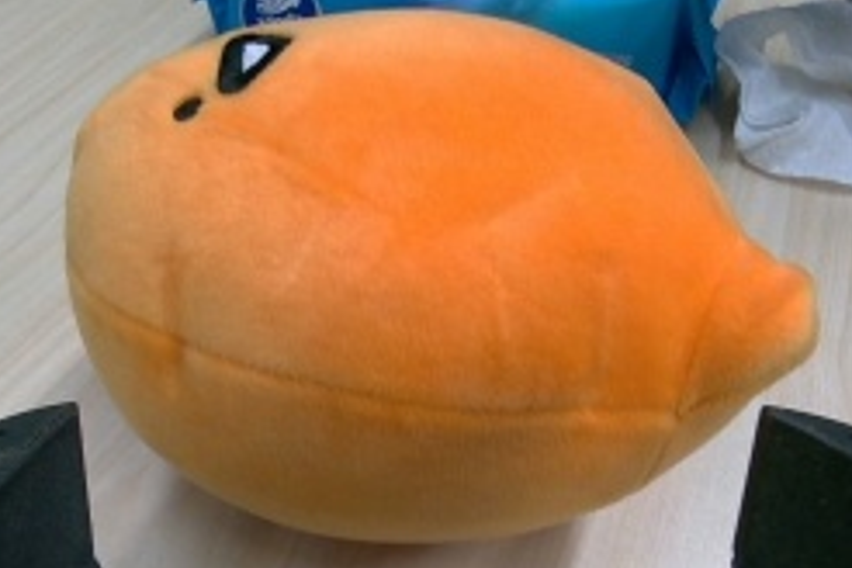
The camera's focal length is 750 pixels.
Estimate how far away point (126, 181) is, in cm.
13.4
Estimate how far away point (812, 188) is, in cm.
28.6
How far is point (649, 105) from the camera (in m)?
0.136
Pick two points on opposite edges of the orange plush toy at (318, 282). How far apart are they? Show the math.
True size ≈ 12.6 cm
Edge pixels: (75, 300), (763, 251)
Size in pixels = sqrt((763 - 75)^2 + (300 - 251)^2) = 690 px
